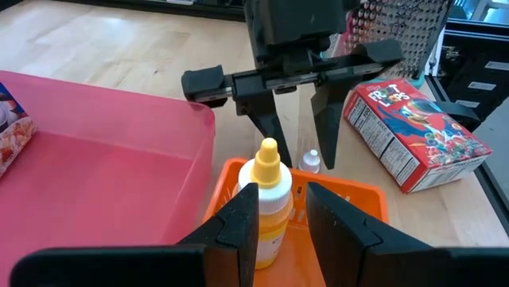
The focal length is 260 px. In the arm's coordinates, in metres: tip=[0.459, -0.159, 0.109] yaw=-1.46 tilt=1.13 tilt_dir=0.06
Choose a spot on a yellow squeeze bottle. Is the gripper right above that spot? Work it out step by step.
Yellow squeeze bottle: at (270, 200)
Going straight down, the gripper lands at: (274, 213)
Gap right in the image ≈ -0.003 m
Gap up in the image ≈ 0.003 m
Image right, in the arm's axes = (cos(yaw), sin(yaw)) = (cos(-1.46), sin(-1.46)) = (0.111, -0.994)
Image up, in the arm's axes = (-sin(yaw), cos(yaw)) = (0.994, 0.111)
Move = gap right × image right + gap up × image up = -0.003 × (0.111, -0.994) + 0.003 × (0.994, 0.111) = (0.003, 0.003) m
Target = tip + move = (0.459, -0.159) + (0.003, 0.003) = (0.462, -0.156) m
Length of the move = √(0.003² + 0.003²) = 0.004 m
Lined up (within 0.02 m)? 0.004 < 0.02, so yes
